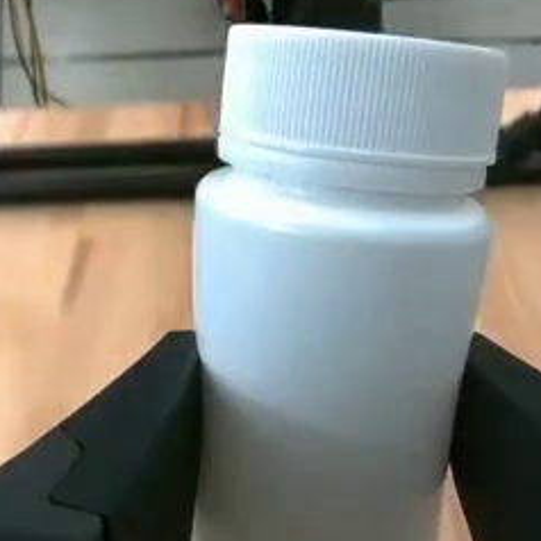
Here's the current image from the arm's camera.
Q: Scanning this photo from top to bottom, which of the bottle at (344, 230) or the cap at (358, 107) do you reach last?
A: The bottle
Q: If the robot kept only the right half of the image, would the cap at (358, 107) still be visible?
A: Yes
